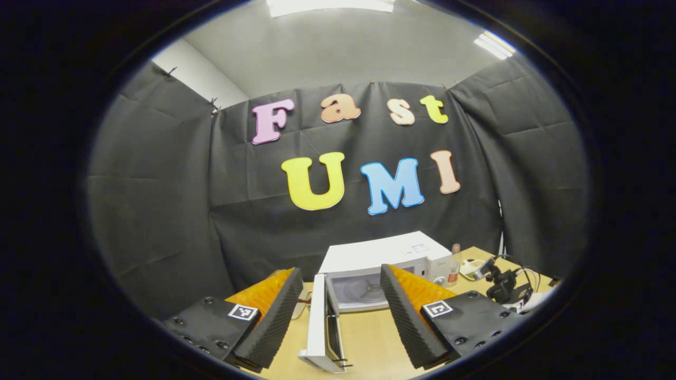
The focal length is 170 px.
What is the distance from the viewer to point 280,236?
2.767ft

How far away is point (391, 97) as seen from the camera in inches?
41.25

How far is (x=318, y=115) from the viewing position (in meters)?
1.008

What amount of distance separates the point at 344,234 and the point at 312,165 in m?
0.468

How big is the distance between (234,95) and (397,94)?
87.12 inches

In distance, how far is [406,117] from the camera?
3.351 feet

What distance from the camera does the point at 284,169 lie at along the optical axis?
0.908 m

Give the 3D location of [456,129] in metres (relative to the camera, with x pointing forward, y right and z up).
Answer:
(0.996, 0.927, 0.559)

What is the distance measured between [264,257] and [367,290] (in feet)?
1.897

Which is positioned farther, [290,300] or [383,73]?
[383,73]

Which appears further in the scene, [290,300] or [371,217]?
[371,217]

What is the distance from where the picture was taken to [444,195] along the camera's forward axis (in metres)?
0.932

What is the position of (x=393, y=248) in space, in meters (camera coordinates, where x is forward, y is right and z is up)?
(0.582, 0.212, -0.242)

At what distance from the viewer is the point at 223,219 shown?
2.614 feet

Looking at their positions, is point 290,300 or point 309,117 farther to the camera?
point 309,117

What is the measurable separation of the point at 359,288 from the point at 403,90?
1.563 m

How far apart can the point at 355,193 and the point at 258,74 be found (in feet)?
8.427

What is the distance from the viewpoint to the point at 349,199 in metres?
0.917

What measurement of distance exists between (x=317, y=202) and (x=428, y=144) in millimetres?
844

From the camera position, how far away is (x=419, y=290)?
8.8 cm

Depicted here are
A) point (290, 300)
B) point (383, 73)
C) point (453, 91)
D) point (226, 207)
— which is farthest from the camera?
point (383, 73)

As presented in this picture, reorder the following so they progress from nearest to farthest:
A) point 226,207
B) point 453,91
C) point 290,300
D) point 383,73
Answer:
point 290,300 → point 226,207 → point 453,91 → point 383,73

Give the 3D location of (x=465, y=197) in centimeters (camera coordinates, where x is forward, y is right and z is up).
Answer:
(91.2, 87.3, -4.1)
